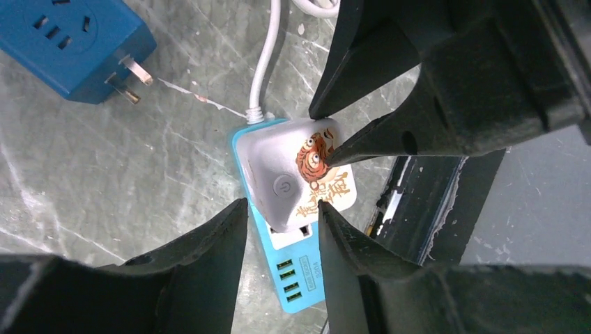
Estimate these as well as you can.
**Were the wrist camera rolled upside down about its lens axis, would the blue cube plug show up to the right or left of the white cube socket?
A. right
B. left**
A. right

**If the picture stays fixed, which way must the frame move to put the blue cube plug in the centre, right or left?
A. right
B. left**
B. left

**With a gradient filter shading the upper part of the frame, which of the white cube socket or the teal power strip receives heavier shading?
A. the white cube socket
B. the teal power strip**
A. the white cube socket

